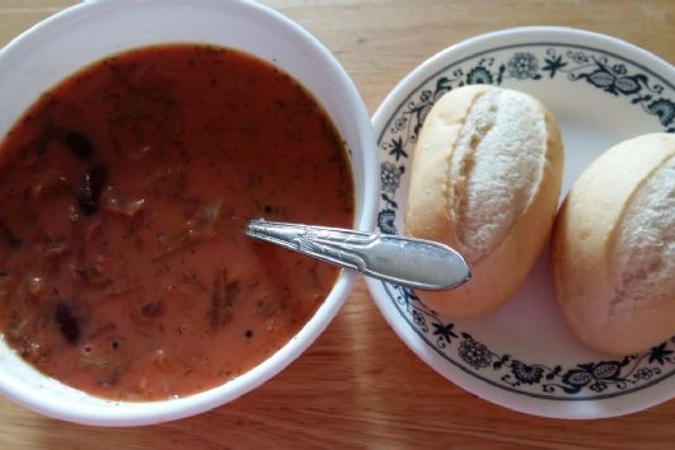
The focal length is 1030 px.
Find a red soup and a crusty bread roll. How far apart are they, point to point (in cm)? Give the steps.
Red soup: at (159, 220), depth ~ 41.5 cm
Crusty bread roll: at (486, 190), depth ~ 42.3 cm
Gap in the image plane ~ 13.3 cm
Depth gap = 42.3 - 41.5 = 0.8 cm
Straight-line distance = sqrt(gap in the image plane**2 + depth gap**2) = sqrt(13.3**2 + 0.8**2) = 13.3 cm
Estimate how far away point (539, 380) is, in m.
0.423
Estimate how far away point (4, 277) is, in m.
0.410
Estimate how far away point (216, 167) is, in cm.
42.3
